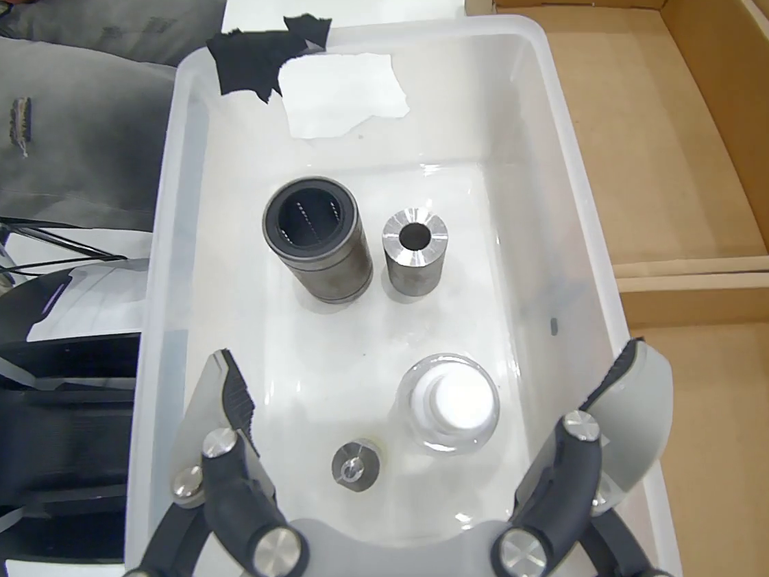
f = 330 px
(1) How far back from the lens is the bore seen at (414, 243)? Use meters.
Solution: 0.199
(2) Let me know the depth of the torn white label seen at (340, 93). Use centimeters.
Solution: 19.6
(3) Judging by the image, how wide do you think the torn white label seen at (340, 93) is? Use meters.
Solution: 0.046
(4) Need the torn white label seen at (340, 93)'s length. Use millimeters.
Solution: 72
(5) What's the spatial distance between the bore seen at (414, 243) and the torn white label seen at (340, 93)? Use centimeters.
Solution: 10.3
